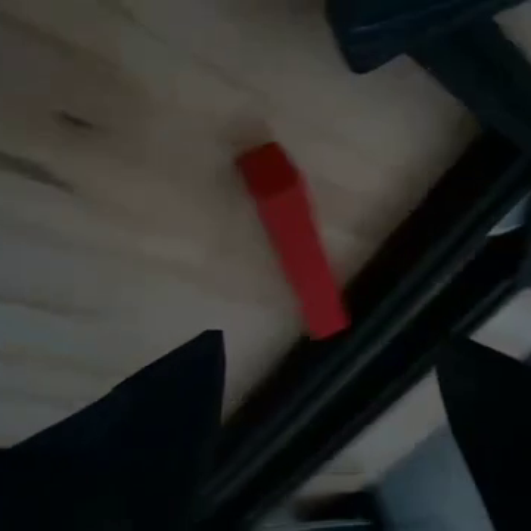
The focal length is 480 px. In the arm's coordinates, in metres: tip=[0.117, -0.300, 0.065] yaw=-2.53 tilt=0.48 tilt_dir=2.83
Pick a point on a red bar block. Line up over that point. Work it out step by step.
Red bar block: pixel (272, 174)
Going straight down, the gripper lands at: (269, 210)
Error right in the image ≈ 0.003 m
Error up in the image ≈ 0.009 m
Image right, in the arm's axes = (cos(yaw), sin(yaw)) = (cos(-2.53), sin(-2.53)) = (-0.819, -0.574)
Image up, in the arm's axes = (-sin(yaw), cos(yaw)) = (0.574, -0.819)
Move = error right · image right + error up · image up = 0.003 · (-0.819, -0.574) + 0.009 · (0.574, -0.819) = (0.003, -0.009) m
Goal = tip + move = (0.117, -0.300) + (0.003, -0.009) = (0.120, -0.309) m
Length of the move = √(0.003² + (-0.009)²) = 0.009 m
Lined up to begin with (within 0.02 m)? 0.009 < 0.02, so yes
